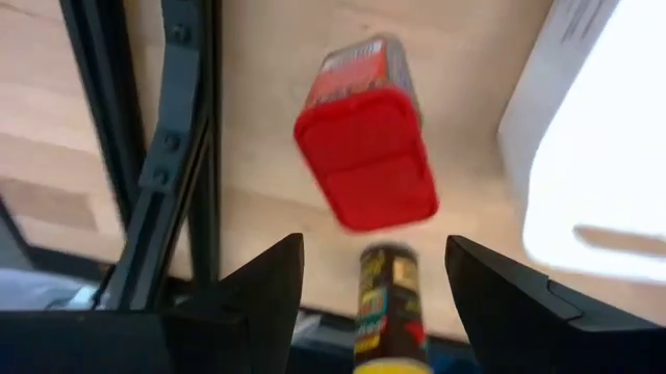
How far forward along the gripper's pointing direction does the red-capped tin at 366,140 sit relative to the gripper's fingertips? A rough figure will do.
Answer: Close to 29mm.
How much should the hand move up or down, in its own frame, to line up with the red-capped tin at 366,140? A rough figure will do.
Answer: Shift 30mm up to line up.
